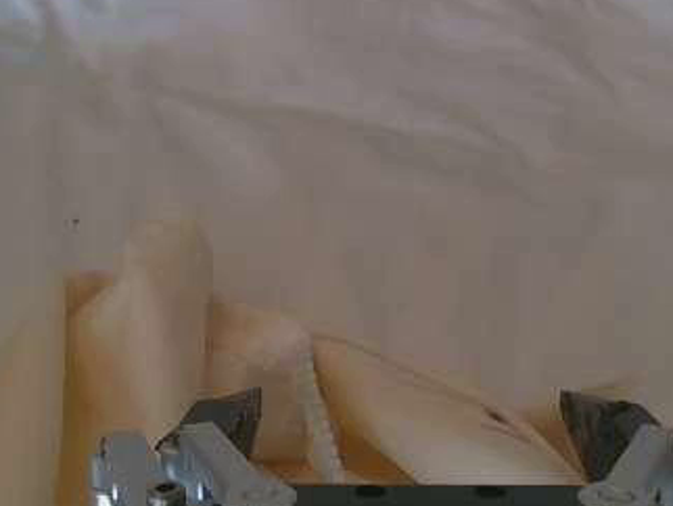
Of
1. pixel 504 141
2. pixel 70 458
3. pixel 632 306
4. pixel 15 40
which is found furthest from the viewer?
pixel 15 40

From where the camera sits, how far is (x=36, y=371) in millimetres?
256

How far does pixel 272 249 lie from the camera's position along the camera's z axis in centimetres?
33.3

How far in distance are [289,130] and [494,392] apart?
166mm

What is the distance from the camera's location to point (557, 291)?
31.6 centimetres

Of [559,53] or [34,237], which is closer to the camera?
[34,237]

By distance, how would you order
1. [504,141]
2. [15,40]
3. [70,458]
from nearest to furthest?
[70,458], [504,141], [15,40]

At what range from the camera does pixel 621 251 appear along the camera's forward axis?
0.330 m

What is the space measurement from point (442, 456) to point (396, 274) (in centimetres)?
10.8

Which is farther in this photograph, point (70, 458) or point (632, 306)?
point (632, 306)

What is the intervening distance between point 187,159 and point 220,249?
6.2 centimetres

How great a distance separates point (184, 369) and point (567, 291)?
15.1cm

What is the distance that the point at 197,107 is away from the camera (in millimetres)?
402

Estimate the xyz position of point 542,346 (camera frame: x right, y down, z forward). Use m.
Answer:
(0.076, 0.034, 0.298)

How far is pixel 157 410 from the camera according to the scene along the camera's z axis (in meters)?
0.241

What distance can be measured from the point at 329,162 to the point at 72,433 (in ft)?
0.555

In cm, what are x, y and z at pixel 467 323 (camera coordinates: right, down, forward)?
(4.9, 2.6, 30.5)

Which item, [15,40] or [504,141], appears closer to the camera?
[504,141]

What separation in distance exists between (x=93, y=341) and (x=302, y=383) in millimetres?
71

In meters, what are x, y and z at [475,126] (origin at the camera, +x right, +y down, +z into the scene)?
(0.067, -0.061, 0.388)

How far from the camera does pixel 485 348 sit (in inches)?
11.69

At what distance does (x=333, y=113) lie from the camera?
0.394 m

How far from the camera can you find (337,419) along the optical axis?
252 millimetres
